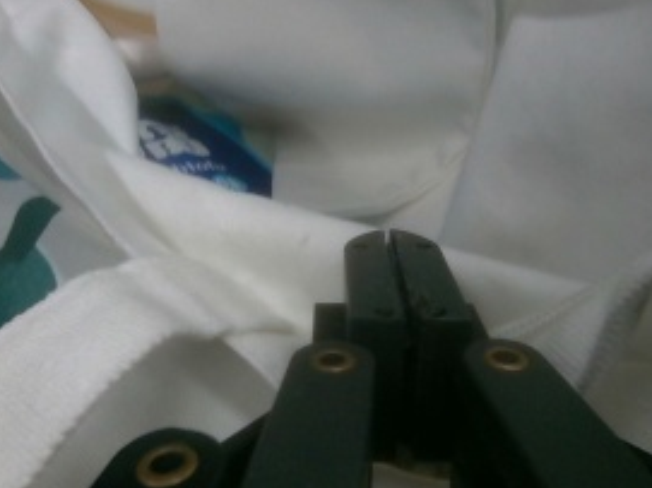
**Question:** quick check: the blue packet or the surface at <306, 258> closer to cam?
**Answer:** the surface at <306, 258>

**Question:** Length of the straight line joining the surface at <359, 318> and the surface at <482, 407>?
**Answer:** roughly 2.2 cm

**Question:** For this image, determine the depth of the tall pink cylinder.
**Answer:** No tall pink cylinder in view, so I can't say.

